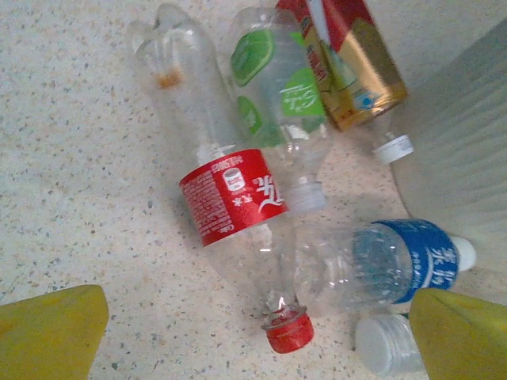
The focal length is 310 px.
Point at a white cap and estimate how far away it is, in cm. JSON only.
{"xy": [467, 252], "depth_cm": 25.2}
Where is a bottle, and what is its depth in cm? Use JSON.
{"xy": [236, 206], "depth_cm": 18.2}
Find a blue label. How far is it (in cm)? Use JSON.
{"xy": [436, 257], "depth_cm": 21.6}
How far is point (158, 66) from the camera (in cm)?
20.8
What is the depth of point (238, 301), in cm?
22.6
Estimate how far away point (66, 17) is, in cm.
24.0
